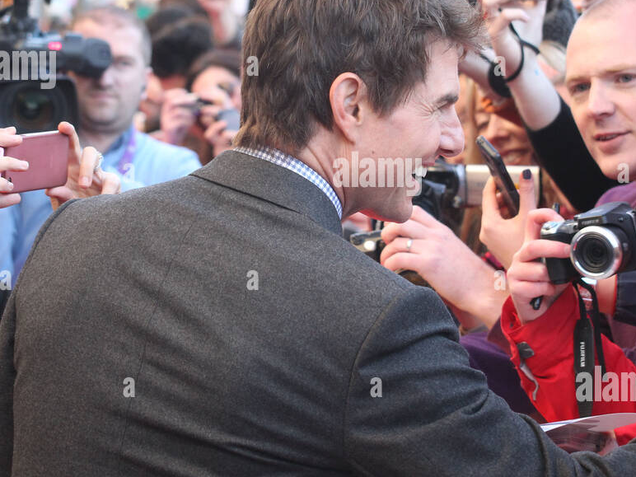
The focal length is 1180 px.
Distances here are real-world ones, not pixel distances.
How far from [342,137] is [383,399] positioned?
57 cm

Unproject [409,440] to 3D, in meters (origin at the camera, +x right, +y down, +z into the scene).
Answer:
(0.15, 0.32, 1.90)

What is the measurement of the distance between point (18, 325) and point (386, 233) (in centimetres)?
118

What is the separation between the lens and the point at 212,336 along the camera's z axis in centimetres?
199

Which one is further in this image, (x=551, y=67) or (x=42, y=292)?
(x=551, y=67)

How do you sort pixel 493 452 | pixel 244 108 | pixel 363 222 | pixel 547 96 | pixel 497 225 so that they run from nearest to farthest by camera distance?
1. pixel 493 452
2. pixel 244 108
3. pixel 497 225
4. pixel 547 96
5. pixel 363 222

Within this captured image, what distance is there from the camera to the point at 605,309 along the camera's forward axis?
2.96m

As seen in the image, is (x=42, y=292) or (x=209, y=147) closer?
(x=42, y=292)

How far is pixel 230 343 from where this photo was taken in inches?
77.8

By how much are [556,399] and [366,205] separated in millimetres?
784

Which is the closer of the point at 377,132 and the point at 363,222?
the point at 377,132

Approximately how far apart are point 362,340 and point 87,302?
0.53 meters

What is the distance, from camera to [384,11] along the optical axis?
2241 mm

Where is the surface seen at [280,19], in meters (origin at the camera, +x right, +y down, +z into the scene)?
(-0.07, -0.42, 2.28)

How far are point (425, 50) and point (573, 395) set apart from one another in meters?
0.98

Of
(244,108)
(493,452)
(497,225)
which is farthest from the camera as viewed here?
(497,225)

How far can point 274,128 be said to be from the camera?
7.42 ft

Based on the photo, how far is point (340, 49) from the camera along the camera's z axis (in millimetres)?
2239

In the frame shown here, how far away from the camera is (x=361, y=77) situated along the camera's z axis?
2.24m

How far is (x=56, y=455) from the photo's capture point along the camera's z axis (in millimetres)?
2144

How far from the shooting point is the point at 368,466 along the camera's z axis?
1946 mm

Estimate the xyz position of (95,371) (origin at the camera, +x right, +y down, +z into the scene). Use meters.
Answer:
(-0.39, 0.23, 2.11)

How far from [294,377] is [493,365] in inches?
53.5
